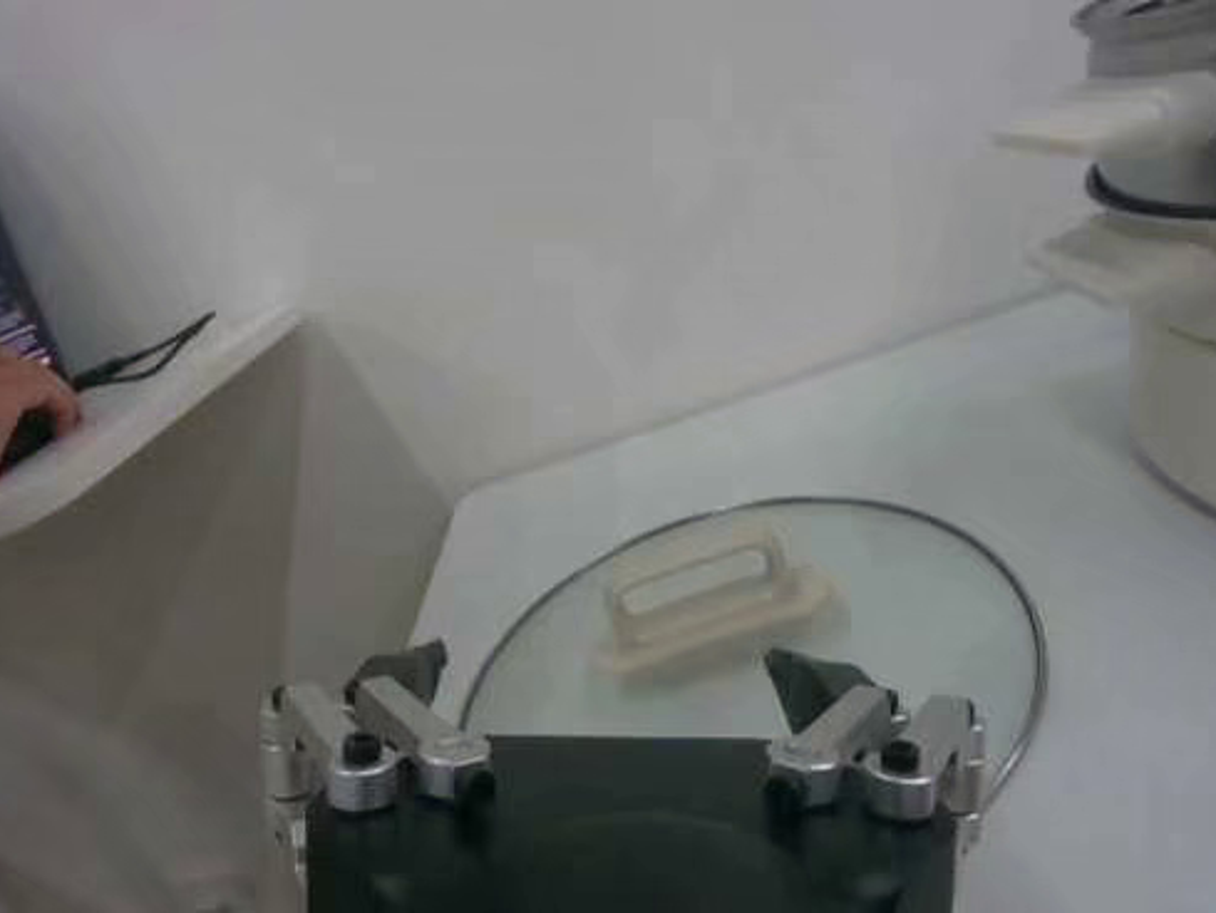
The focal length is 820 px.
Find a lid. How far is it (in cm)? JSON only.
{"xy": [857, 584], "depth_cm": 41.6}
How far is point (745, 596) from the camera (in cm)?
38.6
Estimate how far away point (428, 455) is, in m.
0.712
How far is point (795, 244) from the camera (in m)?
0.624
